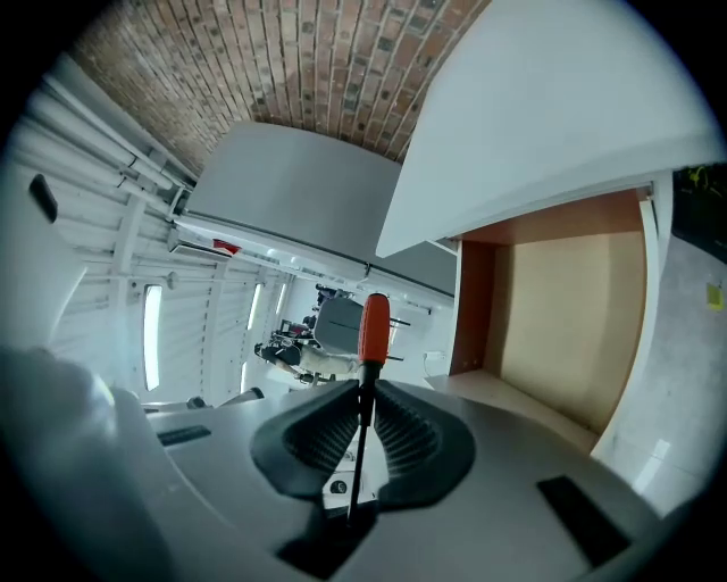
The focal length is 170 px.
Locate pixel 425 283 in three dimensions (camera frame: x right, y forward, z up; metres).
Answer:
(0.278, 0.729, 0.053)

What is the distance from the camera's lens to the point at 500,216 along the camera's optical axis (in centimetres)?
8.6

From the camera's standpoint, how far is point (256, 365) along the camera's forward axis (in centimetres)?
469.5

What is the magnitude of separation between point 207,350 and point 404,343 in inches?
157.15

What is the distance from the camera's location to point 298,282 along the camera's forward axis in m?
5.751

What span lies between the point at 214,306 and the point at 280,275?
9.053 feet

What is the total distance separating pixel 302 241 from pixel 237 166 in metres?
0.469

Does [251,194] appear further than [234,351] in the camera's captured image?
No

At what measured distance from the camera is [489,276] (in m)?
0.319

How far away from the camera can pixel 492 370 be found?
29.8cm

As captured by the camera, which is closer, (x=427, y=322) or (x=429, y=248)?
(x=429, y=248)

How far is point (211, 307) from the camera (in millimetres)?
2831

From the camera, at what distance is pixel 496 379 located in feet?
0.911

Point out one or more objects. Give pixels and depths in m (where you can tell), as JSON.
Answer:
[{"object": "open wooden drawer", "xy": [568, 308]}, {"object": "orange handle", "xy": [374, 329], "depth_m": 0.123}]

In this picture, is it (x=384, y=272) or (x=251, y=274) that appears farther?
(x=251, y=274)

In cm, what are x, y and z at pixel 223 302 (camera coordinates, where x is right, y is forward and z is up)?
(-320.0, 329.6, -17.0)

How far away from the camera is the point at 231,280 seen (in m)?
3.492

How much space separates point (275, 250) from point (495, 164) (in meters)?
0.672
